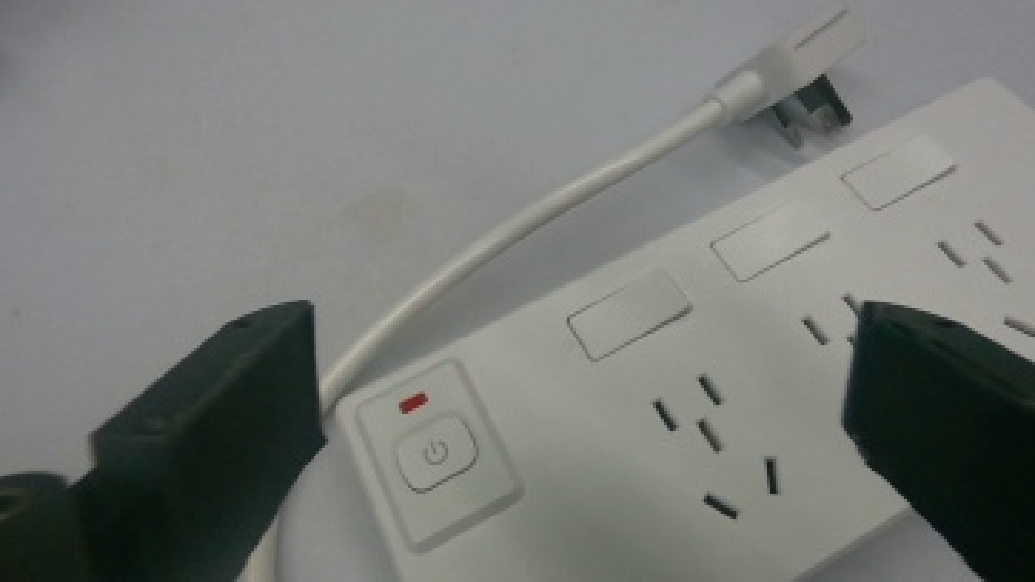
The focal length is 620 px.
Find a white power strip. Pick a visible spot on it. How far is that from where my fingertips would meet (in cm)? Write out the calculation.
Where the fingertips would meet: at (572, 326), depth ≈ 11.2 cm
White power strip: at (776, 378), depth ≈ 14.9 cm
Ahead = object depth − fingertip depth = 14.9 − 11.2 = 3.7 cm
Right of the fingertips ≈ 5.2 cm
Down from the fingertips ≈ 1.5 cm
Distance = √(ahead² + right² + down²) = √(3.7² + 5.2² + 1.5²) = 6.6 cm
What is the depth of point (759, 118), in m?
0.217
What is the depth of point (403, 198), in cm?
21.2
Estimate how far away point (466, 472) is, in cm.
14.3
